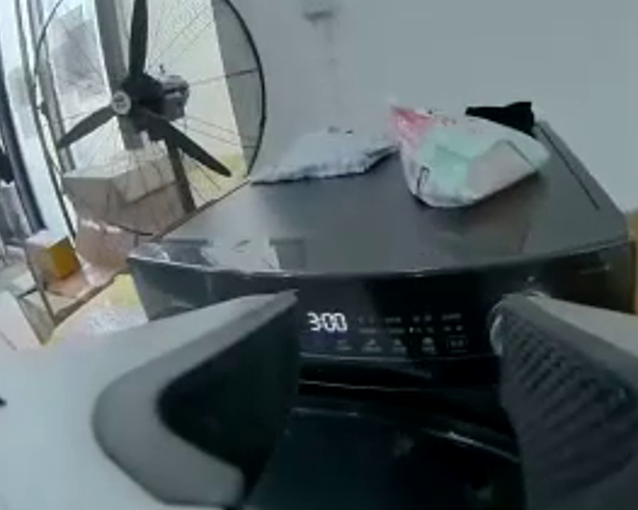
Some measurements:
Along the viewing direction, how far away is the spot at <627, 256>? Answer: It's roughly 25.0 centimetres from the lens.
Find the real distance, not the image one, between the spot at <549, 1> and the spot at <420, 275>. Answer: Around 93.1 centimetres, point to point.
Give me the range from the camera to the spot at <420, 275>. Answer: 32.1 centimetres.
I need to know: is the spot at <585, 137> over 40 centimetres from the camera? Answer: yes
